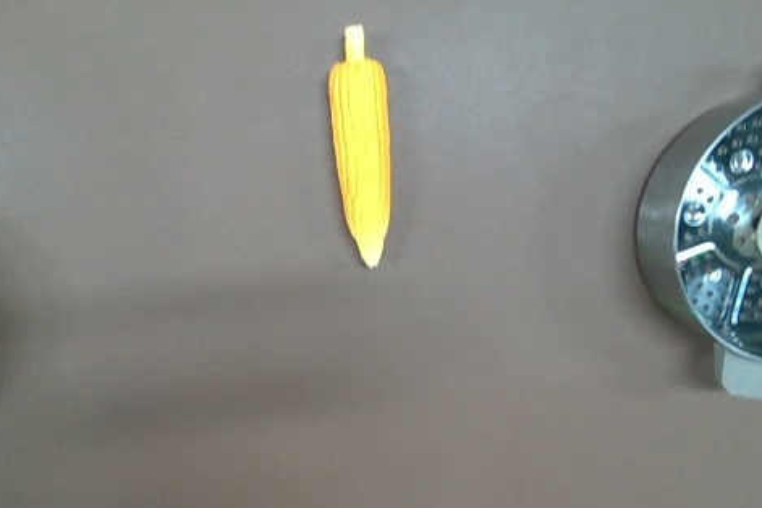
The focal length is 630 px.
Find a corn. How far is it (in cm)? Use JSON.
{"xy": [356, 80], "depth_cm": 54.4}
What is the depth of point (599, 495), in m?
0.667
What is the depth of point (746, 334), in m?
0.600
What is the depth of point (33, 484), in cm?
67.5
